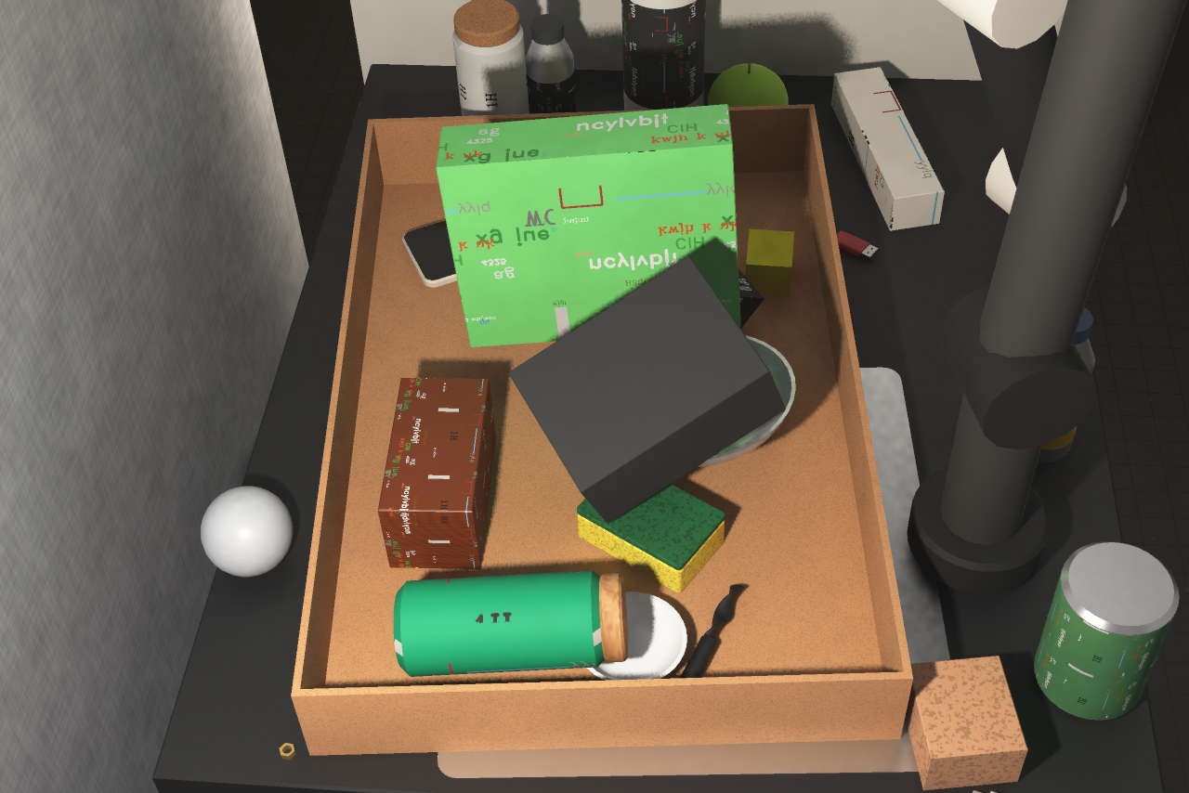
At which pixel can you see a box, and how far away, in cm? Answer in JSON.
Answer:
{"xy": [584, 214], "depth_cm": 118.4}

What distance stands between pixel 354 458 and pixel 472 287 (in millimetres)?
166

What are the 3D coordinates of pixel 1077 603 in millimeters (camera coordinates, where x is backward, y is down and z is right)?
(-1018, 132, 308)

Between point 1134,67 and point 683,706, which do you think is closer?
point 1134,67

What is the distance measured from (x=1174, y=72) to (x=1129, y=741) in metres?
2.319

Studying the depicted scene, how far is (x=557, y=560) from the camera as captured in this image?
1.185 meters

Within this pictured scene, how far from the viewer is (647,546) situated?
1149mm

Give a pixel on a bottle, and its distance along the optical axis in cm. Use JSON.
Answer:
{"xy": [550, 68], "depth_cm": 145.4}

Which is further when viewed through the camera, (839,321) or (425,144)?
(425,144)

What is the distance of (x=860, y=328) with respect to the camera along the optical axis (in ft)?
4.407

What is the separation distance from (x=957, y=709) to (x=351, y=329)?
1.820 ft

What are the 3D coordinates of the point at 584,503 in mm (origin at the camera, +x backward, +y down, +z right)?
(-1177, 79, -7)

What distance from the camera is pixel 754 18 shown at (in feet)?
5.048

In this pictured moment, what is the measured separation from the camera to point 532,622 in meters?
1.054

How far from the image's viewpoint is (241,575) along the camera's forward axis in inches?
45.80

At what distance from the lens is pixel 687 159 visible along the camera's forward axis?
1.152m

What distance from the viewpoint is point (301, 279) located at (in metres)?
1.837

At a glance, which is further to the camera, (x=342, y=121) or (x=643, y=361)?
(x=342, y=121)

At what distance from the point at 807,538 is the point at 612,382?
20.5 cm
